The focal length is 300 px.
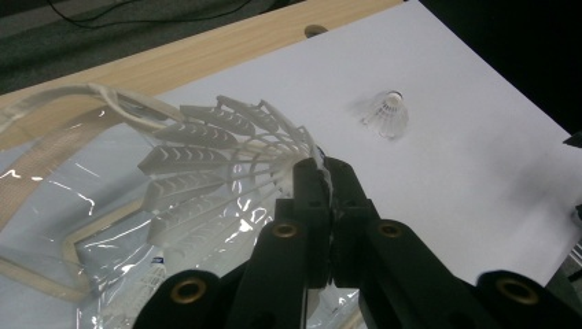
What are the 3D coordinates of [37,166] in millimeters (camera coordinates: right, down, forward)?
(-206, 2, 240)

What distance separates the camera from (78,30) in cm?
123.1

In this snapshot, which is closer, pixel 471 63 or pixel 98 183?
pixel 98 183

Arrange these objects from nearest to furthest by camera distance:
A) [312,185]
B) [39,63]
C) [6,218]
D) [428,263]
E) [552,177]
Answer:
[428,263] → [312,185] → [6,218] → [552,177] → [39,63]

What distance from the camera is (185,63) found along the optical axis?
461mm

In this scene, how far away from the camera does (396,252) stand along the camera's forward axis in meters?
0.064

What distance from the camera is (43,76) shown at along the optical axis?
111.4cm

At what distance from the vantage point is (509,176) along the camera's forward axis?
0.454 metres

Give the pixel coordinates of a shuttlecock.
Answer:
(218, 158)

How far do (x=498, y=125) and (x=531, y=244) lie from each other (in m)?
0.198

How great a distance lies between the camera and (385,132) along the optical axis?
0.449 metres

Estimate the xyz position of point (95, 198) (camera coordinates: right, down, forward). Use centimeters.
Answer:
(-22.1, 3.8, 33.3)

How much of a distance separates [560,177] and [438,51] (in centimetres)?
29.1

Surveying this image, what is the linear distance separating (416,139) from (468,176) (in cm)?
9.3

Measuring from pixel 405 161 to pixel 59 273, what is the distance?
431 millimetres

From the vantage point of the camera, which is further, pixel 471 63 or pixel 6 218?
pixel 471 63

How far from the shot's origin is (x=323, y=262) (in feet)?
0.263

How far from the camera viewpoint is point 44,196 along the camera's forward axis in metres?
0.324
